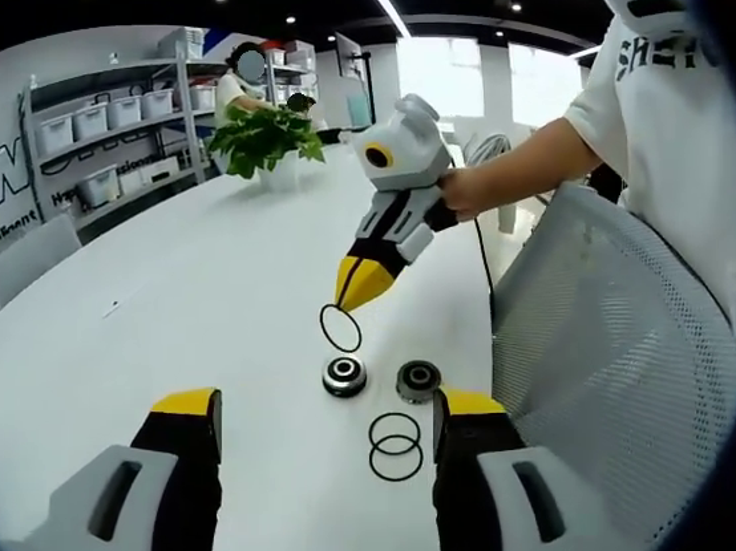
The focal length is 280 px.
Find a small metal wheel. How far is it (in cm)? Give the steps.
Pixel: (346, 375)
Edge pixels: (323, 377), (366, 377)
Size in pixels = 366 - 323 = 43 px
Physical size ~ 4.0 cm
Distance from the camera = focal length * physical size / size in pixels = 280 * 4.0 / 43 = 26.0 cm
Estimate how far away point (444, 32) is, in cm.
368.1
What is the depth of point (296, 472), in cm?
18.2
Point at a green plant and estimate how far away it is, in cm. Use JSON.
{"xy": [257, 138], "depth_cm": 77.4}
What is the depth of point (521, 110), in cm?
394.6
